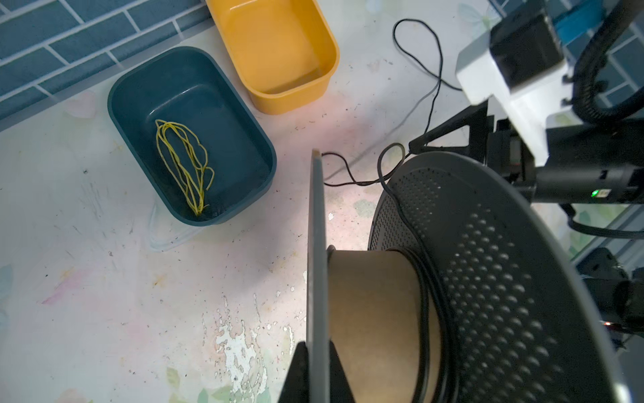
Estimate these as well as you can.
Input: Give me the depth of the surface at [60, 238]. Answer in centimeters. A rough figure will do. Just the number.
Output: 35
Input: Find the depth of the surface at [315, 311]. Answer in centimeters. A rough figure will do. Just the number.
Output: 6
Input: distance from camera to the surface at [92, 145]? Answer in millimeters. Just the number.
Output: 372
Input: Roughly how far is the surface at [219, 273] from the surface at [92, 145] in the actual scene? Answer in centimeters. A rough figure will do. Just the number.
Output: 29
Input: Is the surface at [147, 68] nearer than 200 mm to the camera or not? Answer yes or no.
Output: No.
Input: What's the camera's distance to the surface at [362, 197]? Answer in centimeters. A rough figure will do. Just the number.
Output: 40
